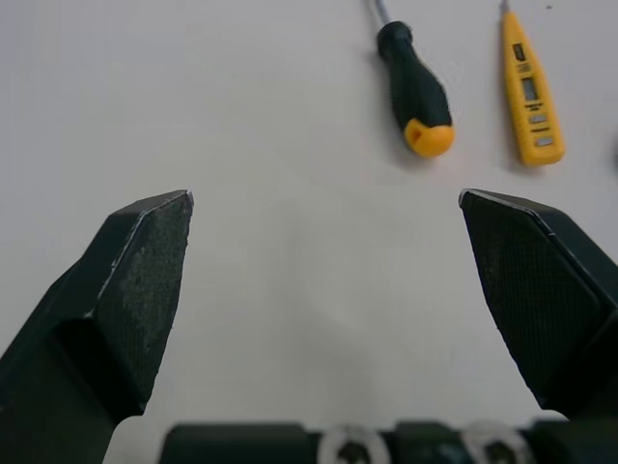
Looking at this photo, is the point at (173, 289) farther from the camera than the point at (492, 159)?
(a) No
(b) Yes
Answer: (a) No
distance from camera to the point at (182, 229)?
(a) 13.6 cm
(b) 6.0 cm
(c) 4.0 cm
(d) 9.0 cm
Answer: (d) 9.0 cm
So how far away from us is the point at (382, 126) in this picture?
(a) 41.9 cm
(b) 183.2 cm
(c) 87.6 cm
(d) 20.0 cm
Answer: (d) 20.0 cm
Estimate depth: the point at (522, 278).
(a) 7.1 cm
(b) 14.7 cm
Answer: (a) 7.1 cm
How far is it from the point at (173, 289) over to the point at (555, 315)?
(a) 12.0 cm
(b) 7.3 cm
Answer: (b) 7.3 cm
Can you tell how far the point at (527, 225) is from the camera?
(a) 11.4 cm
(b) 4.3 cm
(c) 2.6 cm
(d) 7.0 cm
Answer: (d) 7.0 cm
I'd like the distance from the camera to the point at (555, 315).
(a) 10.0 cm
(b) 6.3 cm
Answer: (b) 6.3 cm
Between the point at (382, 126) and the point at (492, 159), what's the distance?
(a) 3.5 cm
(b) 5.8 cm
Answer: (b) 5.8 cm
